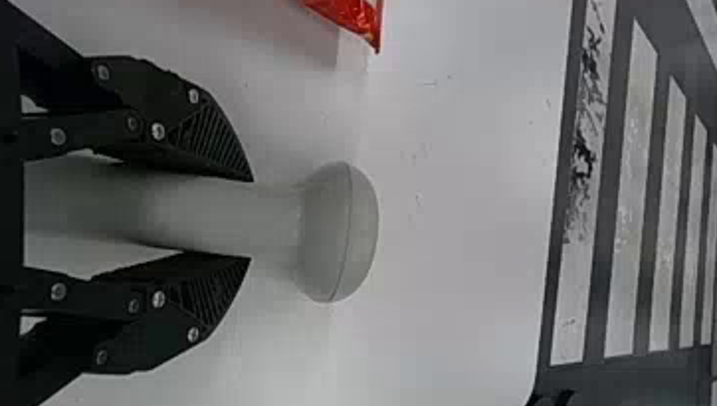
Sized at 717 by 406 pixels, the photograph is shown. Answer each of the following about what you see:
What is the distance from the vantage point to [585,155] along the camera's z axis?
90.47 inches

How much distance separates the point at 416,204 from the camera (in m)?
0.32

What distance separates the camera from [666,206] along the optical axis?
336.4cm

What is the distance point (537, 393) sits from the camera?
1982 mm

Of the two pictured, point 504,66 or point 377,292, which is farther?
point 504,66

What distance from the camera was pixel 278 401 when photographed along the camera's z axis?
246 mm

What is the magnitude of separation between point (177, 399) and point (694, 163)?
5.09 m

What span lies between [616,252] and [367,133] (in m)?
2.89

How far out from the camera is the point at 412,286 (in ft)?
1.03

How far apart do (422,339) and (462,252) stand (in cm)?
7.9

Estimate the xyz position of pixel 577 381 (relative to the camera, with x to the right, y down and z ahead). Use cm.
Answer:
(120.8, 98.4, 227.2)

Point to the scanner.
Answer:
(337,234)

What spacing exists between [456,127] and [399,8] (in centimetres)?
10.1

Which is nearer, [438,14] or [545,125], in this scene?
[438,14]

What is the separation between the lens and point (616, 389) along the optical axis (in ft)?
8.83

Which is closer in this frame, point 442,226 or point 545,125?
point 442,226

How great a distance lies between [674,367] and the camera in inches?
142.98

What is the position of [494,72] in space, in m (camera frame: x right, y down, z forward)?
(0.122, -0.117, 0.381)
